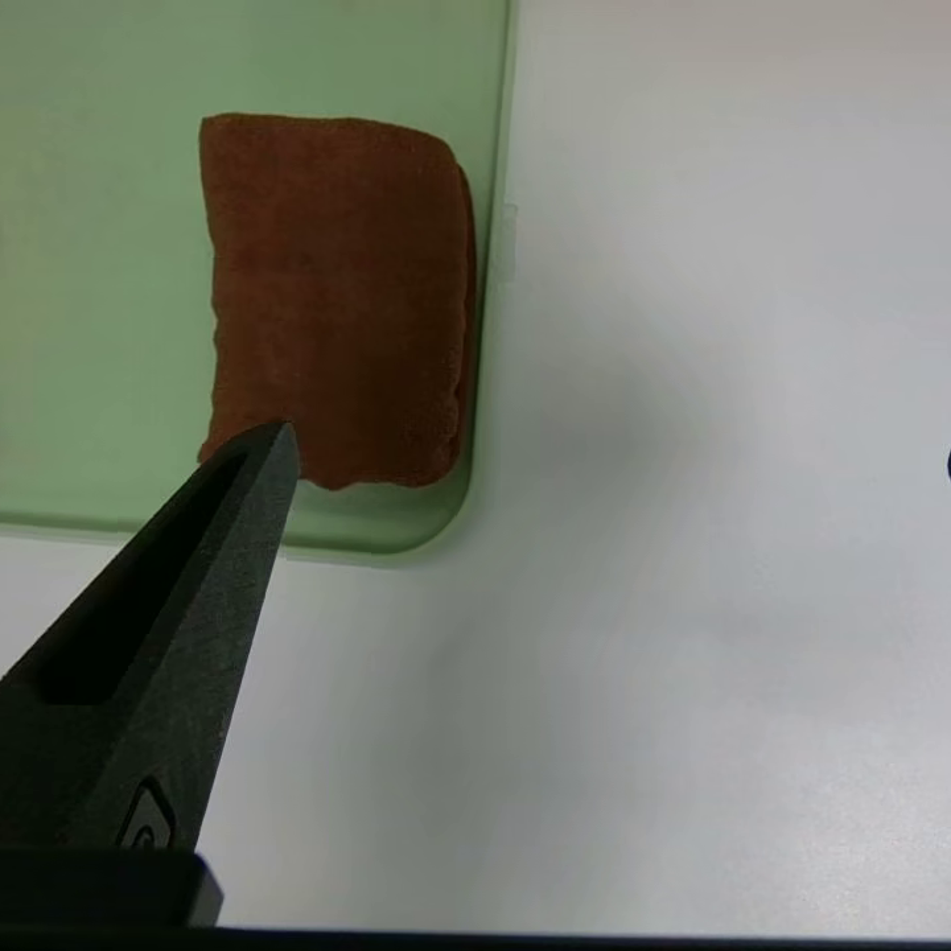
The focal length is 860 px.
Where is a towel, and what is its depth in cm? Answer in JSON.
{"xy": [336, 292], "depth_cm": 27.3}
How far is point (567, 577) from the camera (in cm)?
31.3
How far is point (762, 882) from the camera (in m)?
0.292
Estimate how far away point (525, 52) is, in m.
0.339
